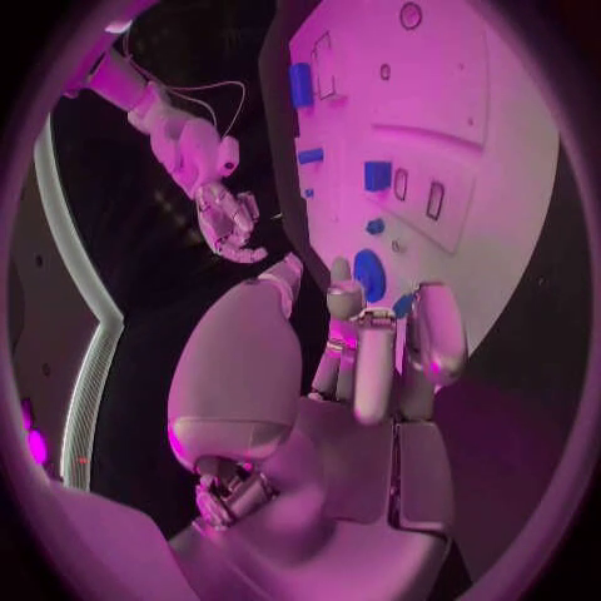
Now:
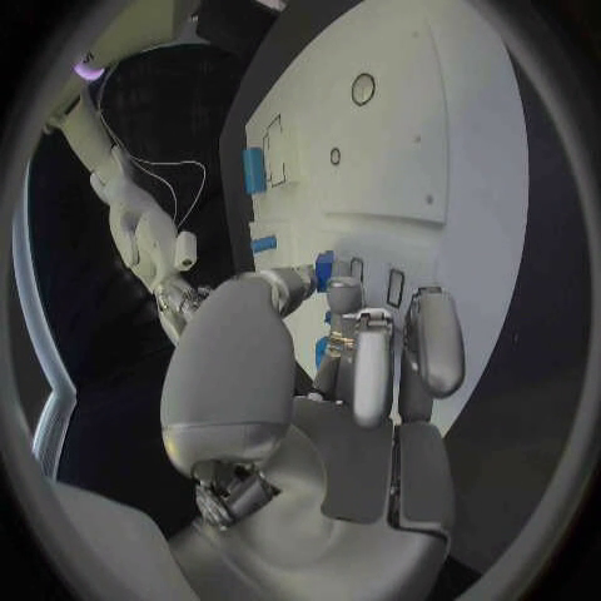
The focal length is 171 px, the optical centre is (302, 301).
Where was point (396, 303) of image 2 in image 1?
[435, 215]
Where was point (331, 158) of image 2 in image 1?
[381, 73]
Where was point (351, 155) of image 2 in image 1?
[399, 73]
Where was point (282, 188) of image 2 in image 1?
[330, 101]
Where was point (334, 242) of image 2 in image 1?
[381, 154]
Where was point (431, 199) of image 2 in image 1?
[472, 122]
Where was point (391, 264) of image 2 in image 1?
[433, 177]
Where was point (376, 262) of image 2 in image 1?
[419, 174]
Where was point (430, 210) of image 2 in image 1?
[470, 132]
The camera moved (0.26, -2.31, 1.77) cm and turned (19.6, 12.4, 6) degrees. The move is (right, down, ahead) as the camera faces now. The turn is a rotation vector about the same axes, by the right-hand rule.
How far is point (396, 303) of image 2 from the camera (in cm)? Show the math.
In image 1: (435, 215)
Lens distortion: too large to triangulate
Depth by eye ≈ 11.6 cm
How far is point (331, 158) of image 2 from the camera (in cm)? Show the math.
In image 1: (381, 73)
Lens distortion: too large to triangulate
Depth by eye ≈ 12.7 cm
